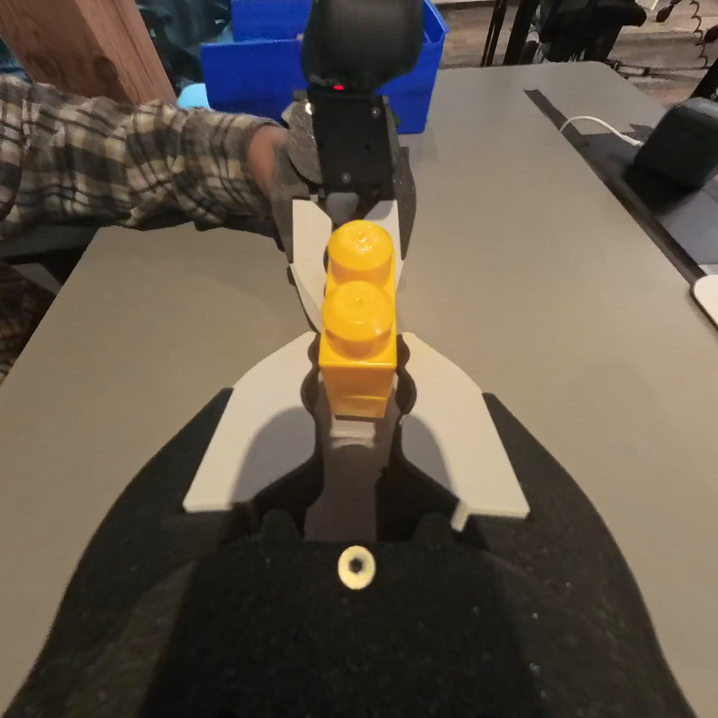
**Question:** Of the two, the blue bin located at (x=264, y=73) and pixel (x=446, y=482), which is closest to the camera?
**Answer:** Pixel (x=446, y=482).

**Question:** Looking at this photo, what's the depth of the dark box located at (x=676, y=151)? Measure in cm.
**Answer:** 33.0 cm.

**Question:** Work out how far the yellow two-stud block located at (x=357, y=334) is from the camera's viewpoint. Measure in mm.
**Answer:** 102 mm.

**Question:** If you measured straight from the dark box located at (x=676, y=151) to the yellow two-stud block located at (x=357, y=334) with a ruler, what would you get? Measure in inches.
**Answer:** 18.5 in.

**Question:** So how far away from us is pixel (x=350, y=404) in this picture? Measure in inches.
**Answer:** 6.1 in.

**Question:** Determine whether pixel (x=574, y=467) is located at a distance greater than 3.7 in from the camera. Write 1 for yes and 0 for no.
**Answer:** 1

